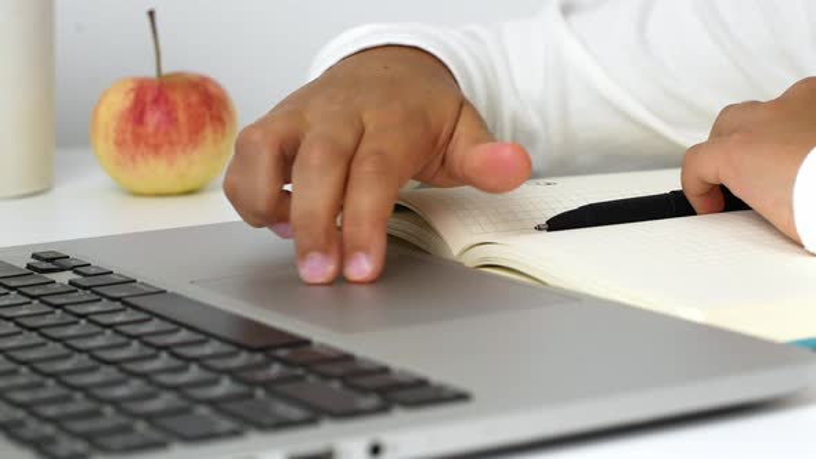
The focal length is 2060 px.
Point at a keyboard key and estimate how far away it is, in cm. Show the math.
Pixel: (215, 321)
Endpoints: (126, 299), (304, 342)
Size in pixels = sqrt((304 - 126)^2 + (342 - 299)^2) = 183 px
True size ≈ 5.5 cm
Depth = focal length * true size / size in pixels = 2060 * 5.5 / 183 = 61.9 cm
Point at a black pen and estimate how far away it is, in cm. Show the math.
Pixel: (632, 210)
Endpoints: (535, 227), (740, 199)
Size in pixels = sqrt((740 - 535)^2 + (227 - 199)^2) = 207 px
True size ≈ 7.5 cm
Depth = focal length * true size / size in pixels = 2060 * 7.5 / 207 = 74.6 cm
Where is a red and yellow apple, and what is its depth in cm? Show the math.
Pixel: (163, 132)
Endpoints: (91, 140), (235, 122)
Size in pixels = sqrt((235 - 91)^2 + (140 - 122)^2) = 145 px
True size ≈ 7.1 cm
Depth = focal length * true size / size in pixels = 2060 * 7.1 / 145 = 100.9 cm
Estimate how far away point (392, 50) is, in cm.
86.8
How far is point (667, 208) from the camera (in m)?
0.759
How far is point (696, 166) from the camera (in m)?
0.752
